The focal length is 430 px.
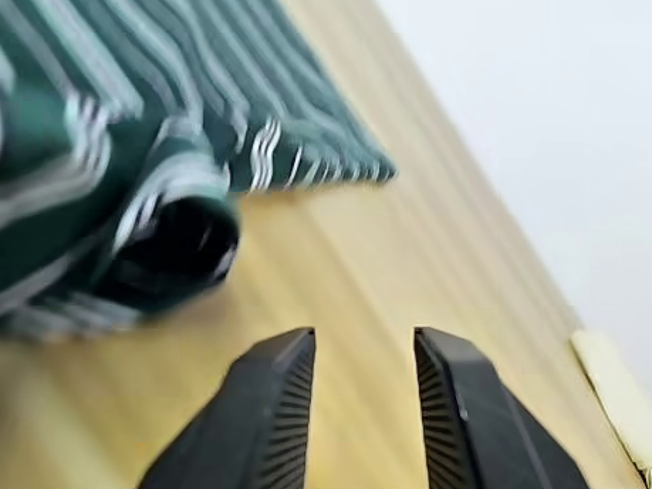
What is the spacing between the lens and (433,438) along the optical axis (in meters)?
0.071

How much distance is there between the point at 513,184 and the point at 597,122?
11.3 cm

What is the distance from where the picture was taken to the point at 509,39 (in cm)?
57.2

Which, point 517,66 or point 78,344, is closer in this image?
point 78,344

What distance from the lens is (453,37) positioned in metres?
0.597

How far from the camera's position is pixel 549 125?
579mm

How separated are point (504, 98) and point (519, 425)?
23.81 inches

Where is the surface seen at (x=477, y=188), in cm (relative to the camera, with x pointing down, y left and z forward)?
(-6.9, -19.2, 56.4)

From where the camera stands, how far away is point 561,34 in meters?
0.551

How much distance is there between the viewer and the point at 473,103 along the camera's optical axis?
23.96 inches

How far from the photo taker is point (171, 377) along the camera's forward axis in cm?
12.6

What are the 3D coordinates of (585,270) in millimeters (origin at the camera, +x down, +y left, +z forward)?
(37, -357, 599)

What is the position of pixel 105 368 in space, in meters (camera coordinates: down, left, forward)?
(0.034, 0.060, 0.114)

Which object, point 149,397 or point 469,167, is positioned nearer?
point 149,397

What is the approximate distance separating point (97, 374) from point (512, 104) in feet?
1.979

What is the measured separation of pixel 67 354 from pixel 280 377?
7.2 cm

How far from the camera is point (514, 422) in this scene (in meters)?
0.062

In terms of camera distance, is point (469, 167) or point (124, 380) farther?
point (469, 167)

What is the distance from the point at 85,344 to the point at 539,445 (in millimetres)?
110

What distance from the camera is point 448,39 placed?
60.1cm

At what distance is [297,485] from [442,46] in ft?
2.071
